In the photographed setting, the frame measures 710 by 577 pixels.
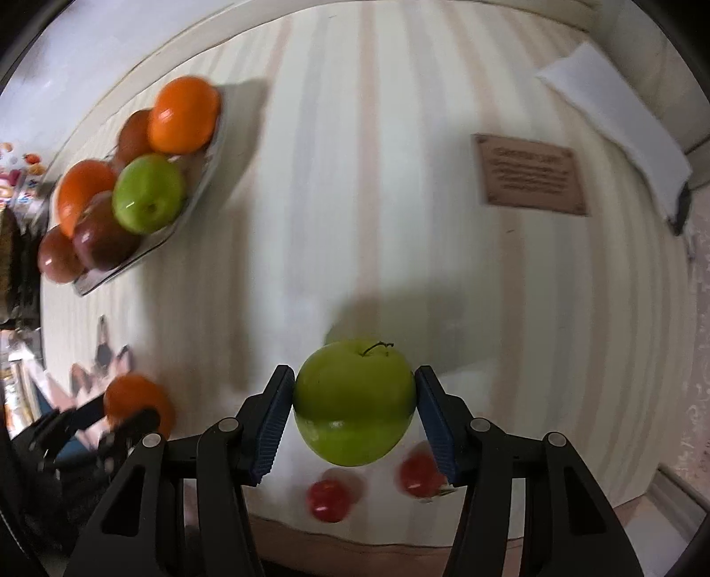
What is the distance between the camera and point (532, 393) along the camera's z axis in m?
0.124

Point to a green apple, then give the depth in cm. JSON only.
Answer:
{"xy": [353, 399], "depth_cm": 9.2}

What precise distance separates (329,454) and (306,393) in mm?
28

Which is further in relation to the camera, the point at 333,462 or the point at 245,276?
the point at 245,276

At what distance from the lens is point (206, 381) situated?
167 millimetres

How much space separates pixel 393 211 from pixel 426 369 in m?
0.085

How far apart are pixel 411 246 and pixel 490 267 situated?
0.044 metres

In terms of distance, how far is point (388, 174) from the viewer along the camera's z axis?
0.470 ft

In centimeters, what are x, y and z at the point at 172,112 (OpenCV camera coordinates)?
(-11.6, -12.1, 11.5)

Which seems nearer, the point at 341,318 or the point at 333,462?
the point at 333,462

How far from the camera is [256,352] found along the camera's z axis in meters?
0.158

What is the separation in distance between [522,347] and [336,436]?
0.106 meters

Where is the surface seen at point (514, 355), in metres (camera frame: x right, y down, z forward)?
(0.087, 0.029, 0.127)

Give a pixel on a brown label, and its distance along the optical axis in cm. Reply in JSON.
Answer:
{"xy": [530, 175], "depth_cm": 12.5}

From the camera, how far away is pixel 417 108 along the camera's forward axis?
0.458 ft

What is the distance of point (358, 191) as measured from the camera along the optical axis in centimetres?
14.7

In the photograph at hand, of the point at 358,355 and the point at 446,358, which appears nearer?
the point at 358,355

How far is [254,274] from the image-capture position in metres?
0.159

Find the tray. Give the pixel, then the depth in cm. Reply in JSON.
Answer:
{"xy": [194, 171], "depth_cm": 14.8}

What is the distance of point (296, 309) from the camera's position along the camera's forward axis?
0.153 m
